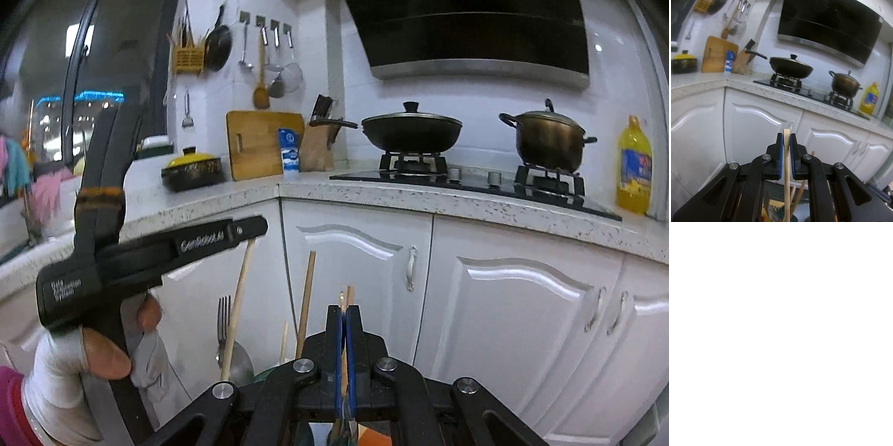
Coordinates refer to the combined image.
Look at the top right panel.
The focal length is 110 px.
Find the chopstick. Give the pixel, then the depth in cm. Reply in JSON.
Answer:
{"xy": [786, 163], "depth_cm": 11.7}

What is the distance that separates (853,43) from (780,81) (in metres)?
0.768

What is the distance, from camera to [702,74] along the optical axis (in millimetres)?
491

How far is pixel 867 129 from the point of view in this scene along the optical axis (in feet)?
1.442

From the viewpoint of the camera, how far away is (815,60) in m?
0.914

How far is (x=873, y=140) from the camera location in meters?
0.471

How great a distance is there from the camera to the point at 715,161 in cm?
59.2

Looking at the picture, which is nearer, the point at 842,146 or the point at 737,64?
the point at 842,146

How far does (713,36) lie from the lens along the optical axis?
1.649 feet

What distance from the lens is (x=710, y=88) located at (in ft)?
1.281

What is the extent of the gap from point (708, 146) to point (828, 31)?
4.063 ft

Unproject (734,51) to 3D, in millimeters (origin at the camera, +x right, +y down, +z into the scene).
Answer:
(-438, -542, 780)

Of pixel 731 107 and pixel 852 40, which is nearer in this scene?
pixel 731 107

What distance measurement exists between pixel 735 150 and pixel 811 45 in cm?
108.2

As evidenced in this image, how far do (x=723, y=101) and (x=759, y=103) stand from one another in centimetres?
24.0

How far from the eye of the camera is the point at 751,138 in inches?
23.75

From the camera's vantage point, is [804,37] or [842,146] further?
[804,37]

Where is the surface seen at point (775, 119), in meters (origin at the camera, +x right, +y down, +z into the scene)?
(-0.032, 0.041, 0.537)
